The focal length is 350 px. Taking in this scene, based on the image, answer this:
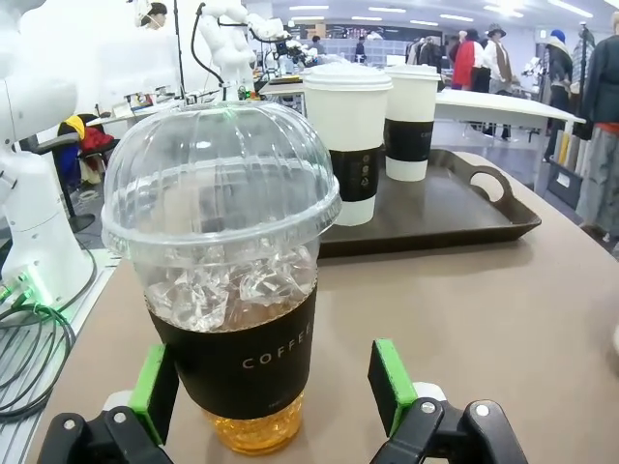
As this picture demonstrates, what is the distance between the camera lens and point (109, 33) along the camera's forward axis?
1.640 metres

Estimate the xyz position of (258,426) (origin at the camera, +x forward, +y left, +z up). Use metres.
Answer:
(0.157, 0.026, -0.092)

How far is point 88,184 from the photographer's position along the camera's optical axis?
298.1 centimetres

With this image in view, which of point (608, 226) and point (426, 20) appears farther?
point (426, 20)

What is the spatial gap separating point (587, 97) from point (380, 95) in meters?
2.481

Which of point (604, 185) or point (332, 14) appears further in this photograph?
point (332, 14)

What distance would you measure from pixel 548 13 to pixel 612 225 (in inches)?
184.81

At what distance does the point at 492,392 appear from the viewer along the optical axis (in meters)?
0.200

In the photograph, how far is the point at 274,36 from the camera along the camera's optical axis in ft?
6.262

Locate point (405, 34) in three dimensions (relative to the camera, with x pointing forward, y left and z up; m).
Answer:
(5.216, -1.665, 3.608)

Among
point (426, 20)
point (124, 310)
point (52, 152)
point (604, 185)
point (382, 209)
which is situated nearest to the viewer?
point (124, 310)

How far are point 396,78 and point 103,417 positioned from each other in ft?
1.548

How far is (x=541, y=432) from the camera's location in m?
0.164

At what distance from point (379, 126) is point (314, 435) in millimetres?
280

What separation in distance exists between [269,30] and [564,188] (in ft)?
9.071

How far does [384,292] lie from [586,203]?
8.737ft

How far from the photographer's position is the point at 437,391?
0.110 m

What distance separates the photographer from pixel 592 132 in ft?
6.069

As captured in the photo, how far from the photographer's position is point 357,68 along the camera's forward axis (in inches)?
12.73

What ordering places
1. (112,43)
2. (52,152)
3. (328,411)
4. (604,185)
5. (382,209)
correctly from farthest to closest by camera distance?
(52,152)
(604,185)
(112,43)
(382,209)
(328,411)

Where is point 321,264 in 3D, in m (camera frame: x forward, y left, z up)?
(0.343, -0.011, -0.023)

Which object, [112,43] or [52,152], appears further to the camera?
[52,152]

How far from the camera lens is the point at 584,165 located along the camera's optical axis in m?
2.130
